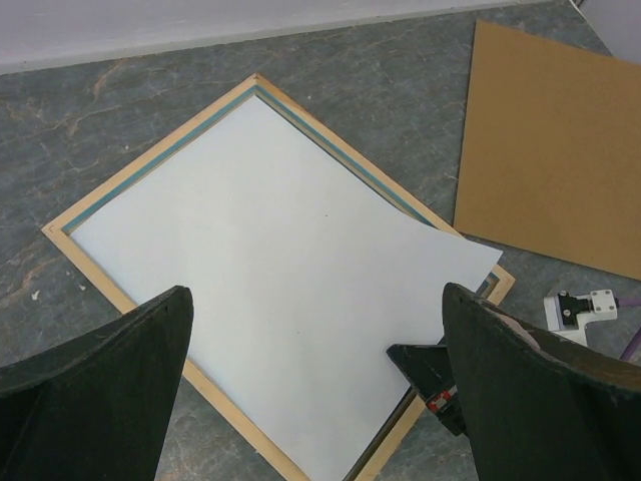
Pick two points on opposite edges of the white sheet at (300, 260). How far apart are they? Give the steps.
True size ≈ 29.6 cm
Edges: (198, 365), (370, 190)
Size in the image = sqrt((370 - 198)^2 + (365 - 190)^2) = 245 px
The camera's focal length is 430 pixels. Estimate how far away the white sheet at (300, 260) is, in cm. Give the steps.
Depth = focal length * true size / size in the image = 430 * 29.6 / 245 = 52.0 cm
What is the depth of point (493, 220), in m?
0.566
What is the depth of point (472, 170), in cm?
59.5
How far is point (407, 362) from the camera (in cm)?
41.6
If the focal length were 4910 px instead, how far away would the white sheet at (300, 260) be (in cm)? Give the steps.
Depth = focal length * true size / size in the image = 4910 * 29.6 / 245 = 593.2 cm
